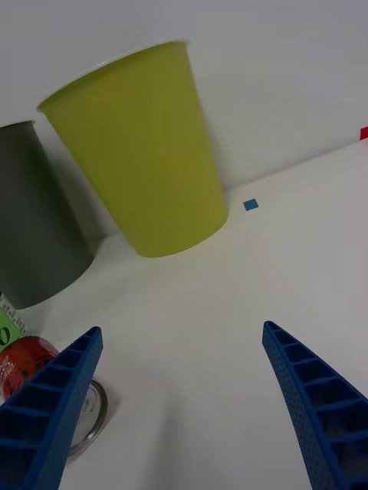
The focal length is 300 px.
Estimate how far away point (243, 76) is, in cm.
46.8
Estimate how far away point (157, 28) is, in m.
0.435
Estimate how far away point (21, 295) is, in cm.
43.4
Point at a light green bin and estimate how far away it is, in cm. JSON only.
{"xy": [141, 146], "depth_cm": 33.7}
